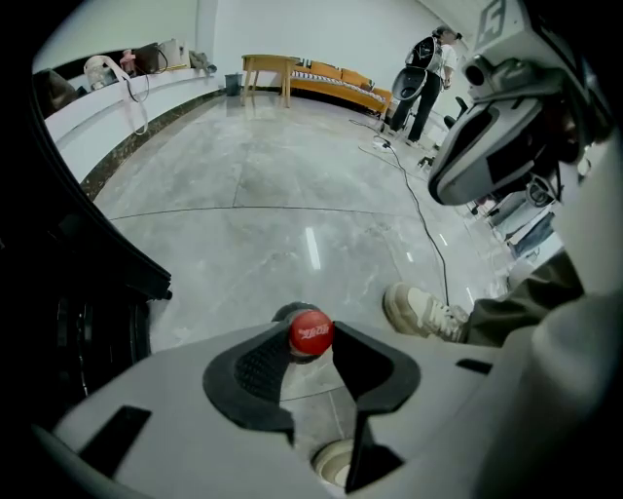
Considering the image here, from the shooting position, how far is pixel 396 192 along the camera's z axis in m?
0.58

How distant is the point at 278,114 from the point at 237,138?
0.61 meters

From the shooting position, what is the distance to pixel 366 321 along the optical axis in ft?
0.90

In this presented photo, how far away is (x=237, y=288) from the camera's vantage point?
0.821 ft

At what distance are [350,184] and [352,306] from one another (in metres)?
0.43

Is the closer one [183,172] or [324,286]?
[324,286]

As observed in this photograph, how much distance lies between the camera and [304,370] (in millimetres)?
208

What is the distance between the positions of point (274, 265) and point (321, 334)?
20.9 cm

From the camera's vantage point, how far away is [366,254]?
358 mm

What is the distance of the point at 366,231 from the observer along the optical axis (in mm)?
401

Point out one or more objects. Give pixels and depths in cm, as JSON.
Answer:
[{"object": "red cap", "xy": [311, 334], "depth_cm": 10.0}]

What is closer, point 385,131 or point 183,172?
point 183,172

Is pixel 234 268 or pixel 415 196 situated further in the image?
pixel 415 196

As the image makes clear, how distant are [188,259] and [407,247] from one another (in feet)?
1.90

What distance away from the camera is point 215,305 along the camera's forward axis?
22.6cm

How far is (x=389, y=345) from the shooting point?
0.210 ft

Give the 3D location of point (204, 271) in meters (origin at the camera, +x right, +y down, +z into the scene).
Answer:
(-0.207, 0.044, 0.250)

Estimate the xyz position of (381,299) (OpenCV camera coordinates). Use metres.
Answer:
(0.160, 0.115, 0.306)
